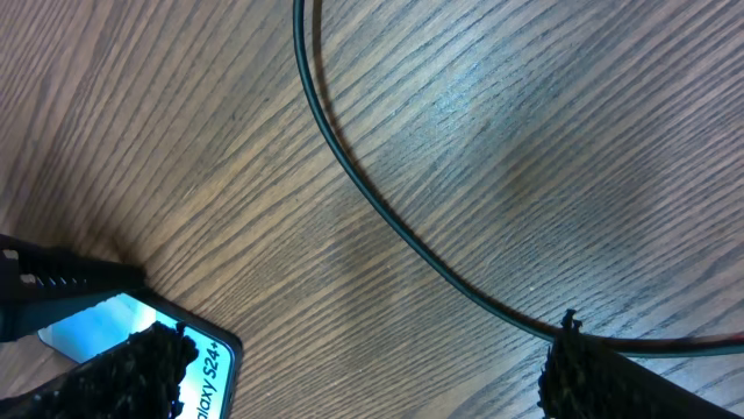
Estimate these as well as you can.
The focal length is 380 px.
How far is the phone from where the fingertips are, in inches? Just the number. 9.8
